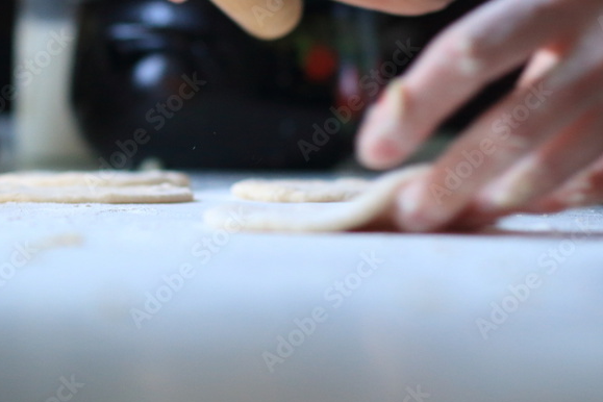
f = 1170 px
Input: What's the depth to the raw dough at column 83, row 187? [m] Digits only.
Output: 0.591
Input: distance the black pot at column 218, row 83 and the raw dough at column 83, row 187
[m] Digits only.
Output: 0.285
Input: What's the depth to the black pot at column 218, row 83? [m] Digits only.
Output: 0.862
